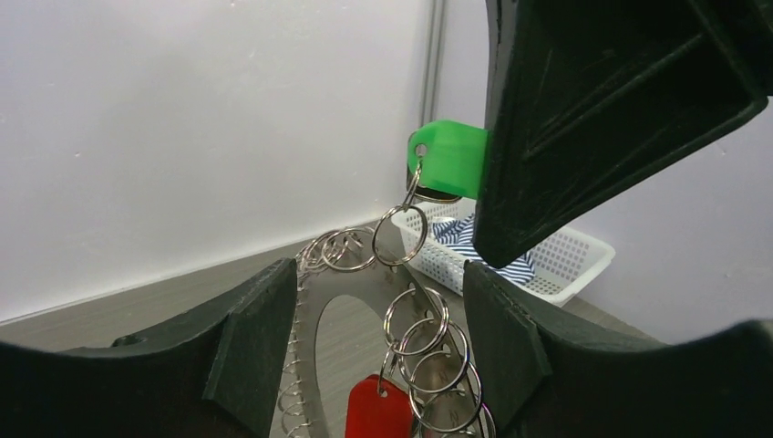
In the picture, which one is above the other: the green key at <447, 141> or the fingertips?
the green key at <447, 141>
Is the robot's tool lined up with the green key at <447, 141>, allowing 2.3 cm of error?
no
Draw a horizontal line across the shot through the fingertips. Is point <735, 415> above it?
no
